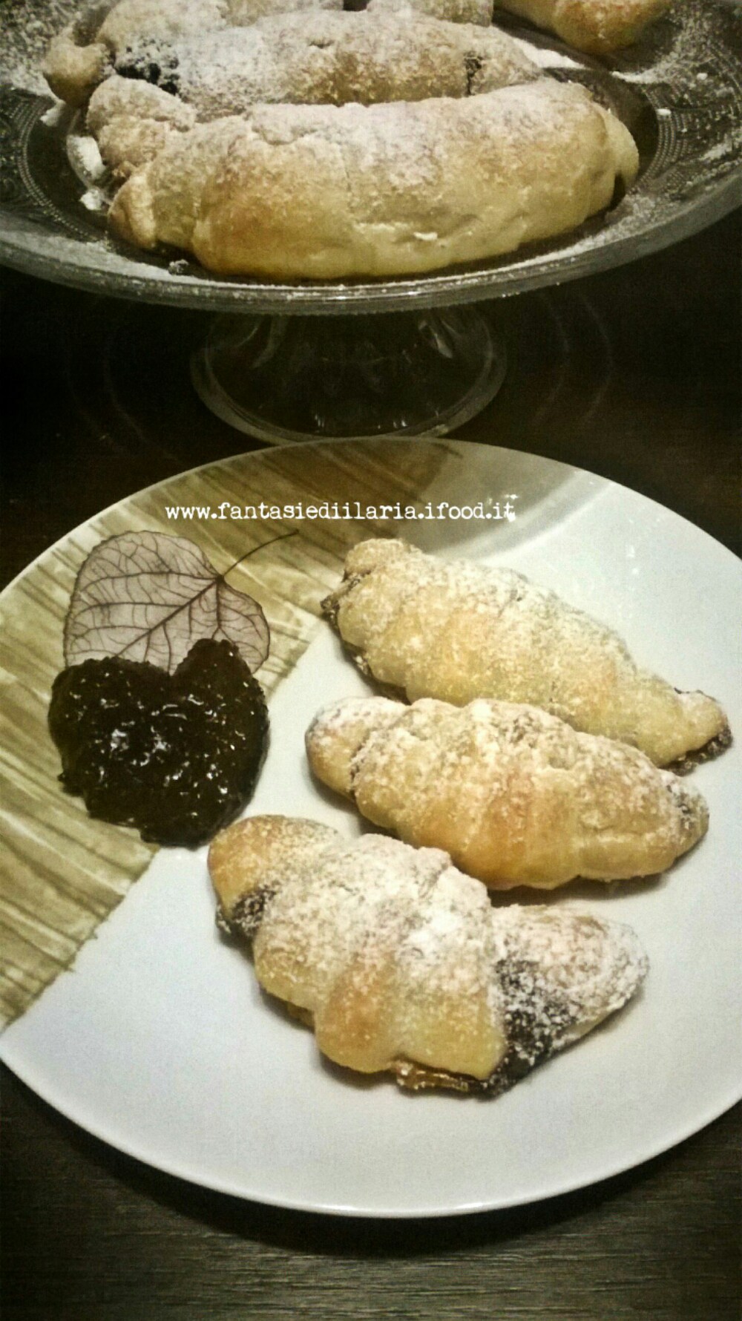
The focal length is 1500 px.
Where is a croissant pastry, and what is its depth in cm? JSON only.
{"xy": [415, 955], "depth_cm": 35.3}
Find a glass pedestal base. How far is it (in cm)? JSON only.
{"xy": [350, 374], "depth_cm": 55.1}
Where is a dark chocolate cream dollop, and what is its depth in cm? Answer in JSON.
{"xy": [162, 740], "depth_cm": 41.1}
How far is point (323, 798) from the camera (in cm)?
41.7
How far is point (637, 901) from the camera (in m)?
0.387
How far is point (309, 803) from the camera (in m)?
0.416
